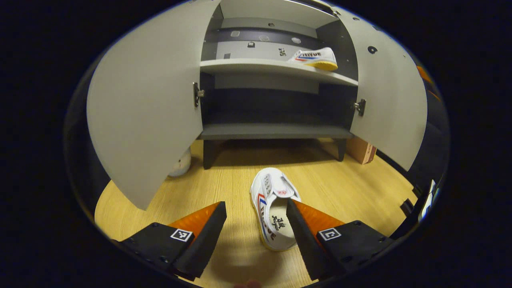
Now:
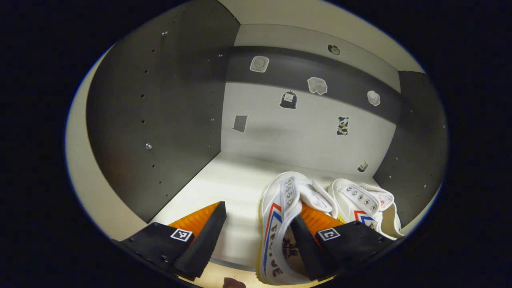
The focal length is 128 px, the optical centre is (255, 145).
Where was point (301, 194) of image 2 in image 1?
moved
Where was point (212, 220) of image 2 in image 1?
on the gripper
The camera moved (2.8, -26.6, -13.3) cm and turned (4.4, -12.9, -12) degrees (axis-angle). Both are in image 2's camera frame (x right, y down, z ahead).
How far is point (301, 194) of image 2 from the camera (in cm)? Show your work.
Same point in image 1: it moved, so can't triangulate
Depth by eye: about 12.9 cm
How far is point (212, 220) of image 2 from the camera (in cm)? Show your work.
Same point in image 1: it moves with the camera, so can't triangulate
Depth by eye: about 9.9 cm
